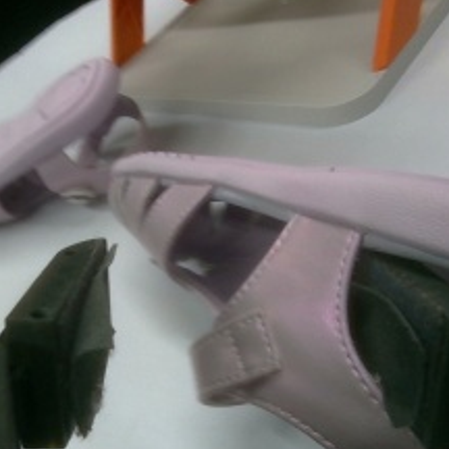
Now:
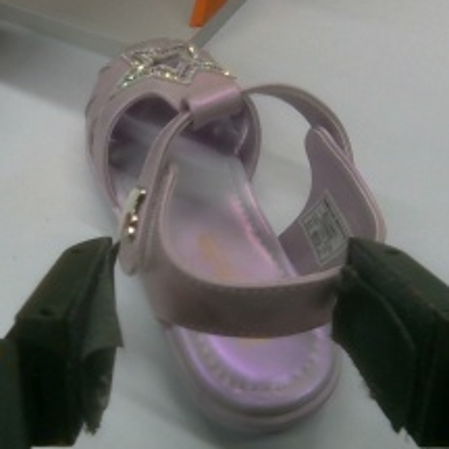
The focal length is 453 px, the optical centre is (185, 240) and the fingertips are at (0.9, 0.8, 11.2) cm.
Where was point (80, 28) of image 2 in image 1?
[260, 103]
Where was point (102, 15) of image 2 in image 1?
[284, 85]
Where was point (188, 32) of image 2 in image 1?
[371, 78]
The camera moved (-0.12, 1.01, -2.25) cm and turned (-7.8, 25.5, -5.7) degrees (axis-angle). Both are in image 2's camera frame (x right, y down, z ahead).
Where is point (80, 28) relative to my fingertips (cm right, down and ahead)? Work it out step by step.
Same point in image 1: (260, 103)
Lens distortion: small, but the shift is too small to rely on once the turn is undone
Depth ≈ 26.3 cm
Right of the camera ≈ -6.2 cm
Down from the camera ≈ -12.5 cm
Offset = (right, down, depth) − fingertips = (-6.2, -12.5, 26.3) − (0.9, 0.8, 11.2) = (-7.1, -13.3, 15.1) cm
Between the fingers? no
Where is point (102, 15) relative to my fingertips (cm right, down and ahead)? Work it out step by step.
Same point in image 1: (284, 85)
Lens distortion: small
Without the rotation = (284, 85) rotated by (7.8, -25.5, 5.7) degrees = (98, 13)
Shift in x = 98 − 102 = -4 px, too small to triangulate
Depth ≈ 26.9 cm
Right of the camera = (x − centre x) × depth ÷ focal length = (102 − 185) × 26.9 ÷ 453 = -4.9 cm
Down from the camera = (y − centre y) × depth ÷ focal length = (15 − 240) × 26.9 ÷ 453 = -13.4 cm
Offset = (right, down, depth) − fingertips = (-4.9, -13.4, 26.9) − (0.9, 0.8, 11.2) = (-5.8, -14.2, 15.7) cm
Between the fingers? no
